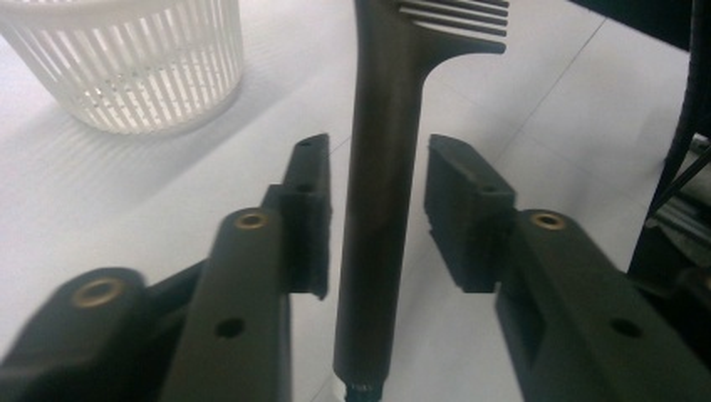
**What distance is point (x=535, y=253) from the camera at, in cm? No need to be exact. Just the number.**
7

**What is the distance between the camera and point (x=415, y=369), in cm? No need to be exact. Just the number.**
19

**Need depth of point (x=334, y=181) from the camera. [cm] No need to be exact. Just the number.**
24

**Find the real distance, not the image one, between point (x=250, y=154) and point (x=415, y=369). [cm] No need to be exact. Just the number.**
17

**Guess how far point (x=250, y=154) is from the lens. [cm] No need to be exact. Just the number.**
25

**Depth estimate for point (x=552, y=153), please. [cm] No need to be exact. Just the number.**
28

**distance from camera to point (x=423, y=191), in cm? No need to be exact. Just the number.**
25

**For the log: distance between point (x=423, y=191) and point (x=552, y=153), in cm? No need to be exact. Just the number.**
12

